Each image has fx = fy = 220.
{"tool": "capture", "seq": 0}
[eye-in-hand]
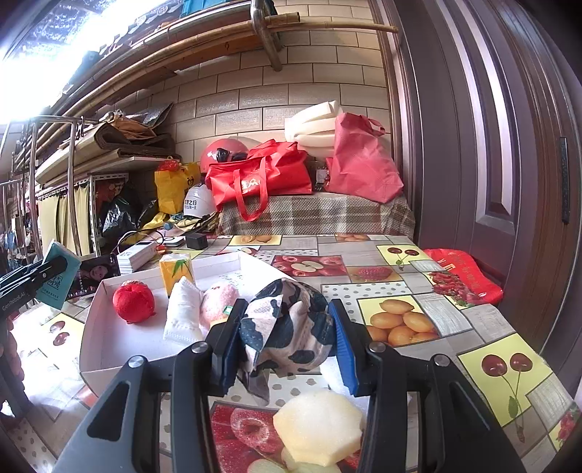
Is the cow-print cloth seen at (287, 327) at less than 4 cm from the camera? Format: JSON {"result": false}
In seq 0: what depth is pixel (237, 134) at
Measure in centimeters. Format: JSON {"result_cm": 107.8}
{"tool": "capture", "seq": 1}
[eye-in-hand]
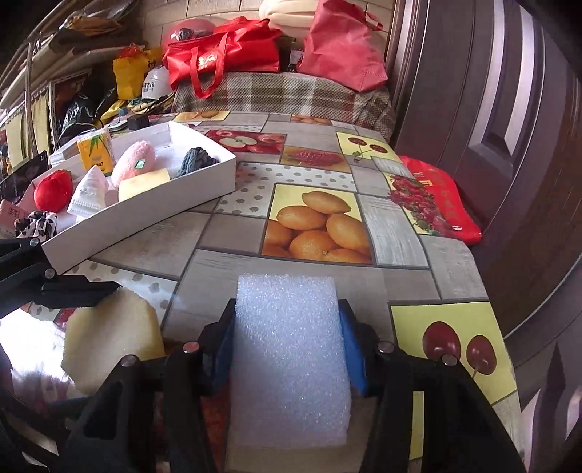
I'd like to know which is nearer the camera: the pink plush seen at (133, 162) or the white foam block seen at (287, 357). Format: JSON {"result": "white foam block"}
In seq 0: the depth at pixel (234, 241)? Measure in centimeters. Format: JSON {"result_cm": 67.6}
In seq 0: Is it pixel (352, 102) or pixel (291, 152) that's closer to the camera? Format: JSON {"result": "pixel (291, 152)"}
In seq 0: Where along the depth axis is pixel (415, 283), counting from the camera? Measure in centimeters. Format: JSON {"result_cm": 36.7}
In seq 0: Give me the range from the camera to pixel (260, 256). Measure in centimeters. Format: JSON {"result_cm": 55.1}
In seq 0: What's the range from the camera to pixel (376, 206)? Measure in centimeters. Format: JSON {"result_cm": 71.6}
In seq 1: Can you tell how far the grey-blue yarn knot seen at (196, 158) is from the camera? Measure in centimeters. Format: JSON {"result_cm": 21.8}
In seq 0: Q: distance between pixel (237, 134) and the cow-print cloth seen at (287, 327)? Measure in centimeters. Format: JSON {"result_cm": 120.5}
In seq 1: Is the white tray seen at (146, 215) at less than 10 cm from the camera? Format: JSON {"result": false}
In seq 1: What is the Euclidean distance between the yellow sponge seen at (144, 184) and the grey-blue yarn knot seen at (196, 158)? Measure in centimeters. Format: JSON {"result_cm": 6.4}
